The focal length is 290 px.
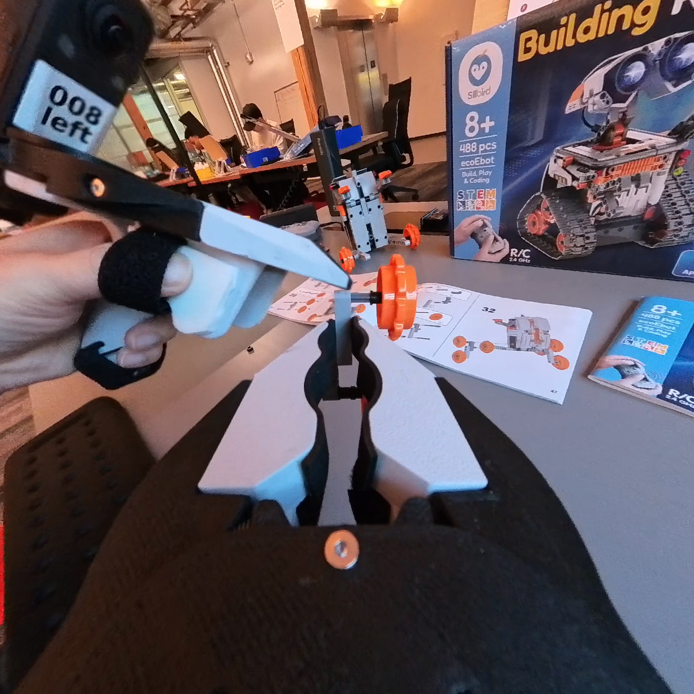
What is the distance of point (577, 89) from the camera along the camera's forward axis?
0.246 metres

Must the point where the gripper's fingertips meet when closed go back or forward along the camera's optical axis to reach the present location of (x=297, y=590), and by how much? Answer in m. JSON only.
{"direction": "back", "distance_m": 0.108}

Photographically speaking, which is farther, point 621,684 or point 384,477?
point 384,477

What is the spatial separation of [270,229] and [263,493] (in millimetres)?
104

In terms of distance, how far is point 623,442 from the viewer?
0.590 feet

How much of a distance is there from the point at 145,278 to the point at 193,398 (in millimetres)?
225

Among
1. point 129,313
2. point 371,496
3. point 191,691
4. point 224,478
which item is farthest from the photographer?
point 371,496

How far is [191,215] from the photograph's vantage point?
0.113 m

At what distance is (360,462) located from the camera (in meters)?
0.206

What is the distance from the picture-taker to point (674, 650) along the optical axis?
0.382 feet

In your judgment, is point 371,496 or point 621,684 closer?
point 621,684

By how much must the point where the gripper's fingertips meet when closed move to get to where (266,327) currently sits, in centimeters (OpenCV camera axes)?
(-10.6, -1.3, 23.8)

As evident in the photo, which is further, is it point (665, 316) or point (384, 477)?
point (665, 316)

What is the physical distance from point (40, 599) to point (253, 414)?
0.705ft

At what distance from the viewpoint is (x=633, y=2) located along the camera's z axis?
20.5 cm

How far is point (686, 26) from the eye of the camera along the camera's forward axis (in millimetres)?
197

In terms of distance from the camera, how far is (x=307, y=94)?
118.01 inches

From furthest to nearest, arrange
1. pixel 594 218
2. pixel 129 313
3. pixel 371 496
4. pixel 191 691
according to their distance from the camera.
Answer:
pixel 594 218 > pixel 371 496 > pixel 129 313 > pixel 191 691

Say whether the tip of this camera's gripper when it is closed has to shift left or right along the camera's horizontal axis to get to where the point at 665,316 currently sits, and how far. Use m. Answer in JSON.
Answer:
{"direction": "right", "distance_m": 0.263}

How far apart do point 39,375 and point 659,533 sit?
12.59 inches

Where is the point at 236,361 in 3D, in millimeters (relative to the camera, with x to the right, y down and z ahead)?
(-132, 17, 346)

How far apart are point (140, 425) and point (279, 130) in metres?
2.783

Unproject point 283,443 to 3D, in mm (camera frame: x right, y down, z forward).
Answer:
(-16, 24, 73)

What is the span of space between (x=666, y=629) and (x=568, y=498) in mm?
54

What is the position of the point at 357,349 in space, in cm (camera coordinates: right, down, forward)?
(0.5, 0.1, 12.9)

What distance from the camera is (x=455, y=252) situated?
1.344 feet

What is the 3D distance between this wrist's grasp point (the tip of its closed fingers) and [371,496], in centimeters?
11.7
